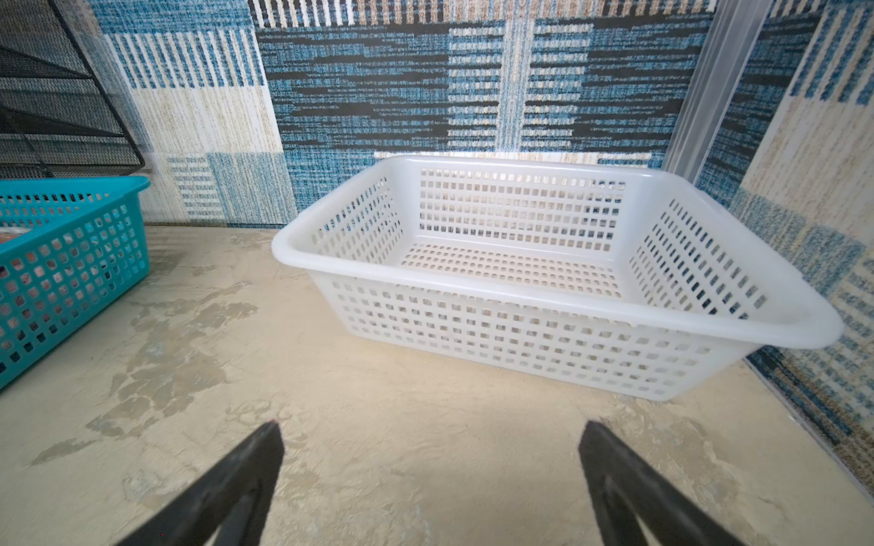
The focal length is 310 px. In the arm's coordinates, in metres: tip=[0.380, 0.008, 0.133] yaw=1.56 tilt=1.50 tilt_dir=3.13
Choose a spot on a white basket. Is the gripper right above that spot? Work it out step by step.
White basket: pixel (590, 275)
Going straight down, the gripper lands: below the image
Offset right in the image ≈ 0.186 m
Offset up in the image ≈ 0.249 m
Image right, in the arm's axes = (cos(yaw), sin(yaw)) = (cos(1.56), sin(1.56)) = (0.011, 1.000)
Image up, in the arm's axes = (-sin(yaw), cos(yaw)) = (-1.000, 0.011)
Move = offset right × image right + offset up × image up = 0.186 × (0.011, 1.000) + 0.249 × (-1.000, 0.011) = (-0.247, 0.189) m
Target = tip + move = (0.380, 0.008) + (-0.247, 0.189) = (0.133, 0.197) m
Length of the move = √((-0.247)² + 0.189²) = 0.311 m
Lined up (within 0.02 m)? 0.311 ≥ 0.02, so no
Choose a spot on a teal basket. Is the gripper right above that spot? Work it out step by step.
Teal basket: pixel (80, 256)
Going straight down, the gripper lands: below the image
Offset right in the image ≈ -0.338 m
Offset up in the image ≈ 0.209 m
Image right, in the arm's axes = (cos(yaw), sin(yaw)) = (cos(1.56), sin(1.56)) = (0.011, 1.000)
Image up, in the arm's axes = (-sin(yaw), cos(yaw)) = (-1.000, 0.011)
Move = offset right × image right + offset up × image up = -0.338 × (0.011, 1.000) + 0.209 × (-1.000, 0.011) = (-0.213, -0.336) m
Target = tip + move = (0.380, 0.008) + (-0.213, -0.336) = (0.167, -0.328) m
Length of the move = √((-0.213)² + (-0.336)²) = 0.398 m
Lined up (within 0.02 m)? 0.398 ≥ 0.02, so no
